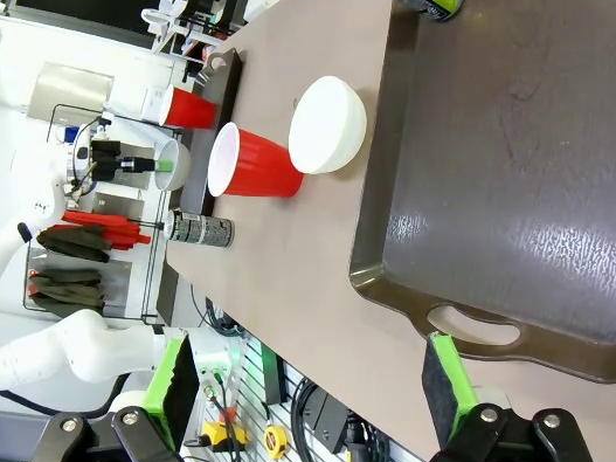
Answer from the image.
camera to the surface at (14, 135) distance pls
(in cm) The surface at (14, 135) sits about 293.9 cm away.
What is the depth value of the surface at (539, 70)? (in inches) I'd say 10.9 in.
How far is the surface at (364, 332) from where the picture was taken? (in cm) Estimated at 41.9 cm.
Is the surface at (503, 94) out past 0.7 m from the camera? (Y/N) N
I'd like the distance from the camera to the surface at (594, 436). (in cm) About 20.9 cm from the camera.
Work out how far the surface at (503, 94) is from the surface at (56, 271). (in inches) About 156.8 in.
